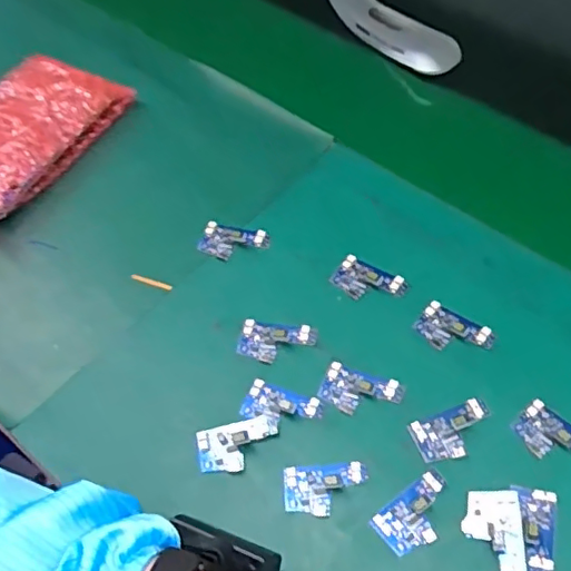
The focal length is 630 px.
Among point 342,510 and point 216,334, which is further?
point 216,334

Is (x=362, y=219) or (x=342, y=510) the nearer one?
(x=342, y=510)

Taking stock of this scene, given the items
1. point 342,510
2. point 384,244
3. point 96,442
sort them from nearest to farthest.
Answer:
1. point 342,510
2. point 96,442
3. point 384,244

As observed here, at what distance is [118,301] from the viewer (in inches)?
21.48

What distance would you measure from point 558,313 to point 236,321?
0.836 feet

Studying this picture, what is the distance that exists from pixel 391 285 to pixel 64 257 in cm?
29.4

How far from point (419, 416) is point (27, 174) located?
0.421 m

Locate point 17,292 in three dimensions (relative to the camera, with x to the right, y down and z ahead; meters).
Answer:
(-0.233, 0.008, 0.568)

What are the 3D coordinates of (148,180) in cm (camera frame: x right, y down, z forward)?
(-12.9, -9.6, 62.6)

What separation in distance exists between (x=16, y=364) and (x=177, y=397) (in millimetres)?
139

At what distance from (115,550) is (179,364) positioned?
19.5 cm

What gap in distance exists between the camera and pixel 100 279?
0.560 metres

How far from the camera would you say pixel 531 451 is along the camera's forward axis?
42.2 centimetres

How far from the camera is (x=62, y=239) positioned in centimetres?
59.9

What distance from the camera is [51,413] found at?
1.596 feet

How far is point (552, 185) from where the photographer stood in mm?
603

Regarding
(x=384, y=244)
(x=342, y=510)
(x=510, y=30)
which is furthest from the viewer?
(x=510, y=30)

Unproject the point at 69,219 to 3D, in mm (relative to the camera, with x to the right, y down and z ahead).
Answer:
(-200, -58, 614)

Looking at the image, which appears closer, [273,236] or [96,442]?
[96,442]

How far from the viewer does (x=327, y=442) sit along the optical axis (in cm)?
44.5

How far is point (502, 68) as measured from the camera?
6.736 feet

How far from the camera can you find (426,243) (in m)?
0.544

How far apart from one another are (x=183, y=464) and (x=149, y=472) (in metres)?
0.026
